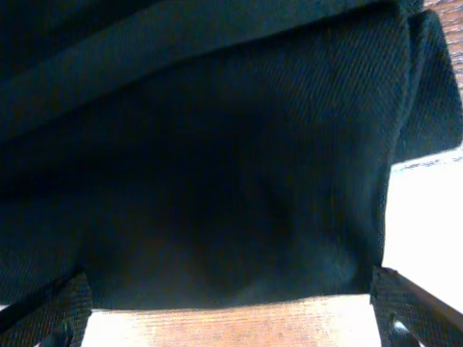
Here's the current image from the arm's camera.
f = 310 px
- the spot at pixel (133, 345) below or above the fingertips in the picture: below
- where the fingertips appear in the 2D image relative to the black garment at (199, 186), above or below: below
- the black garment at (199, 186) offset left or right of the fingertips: 0.7 centimetres left
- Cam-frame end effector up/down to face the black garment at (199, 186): up
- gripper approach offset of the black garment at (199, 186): 2.0 centimetres
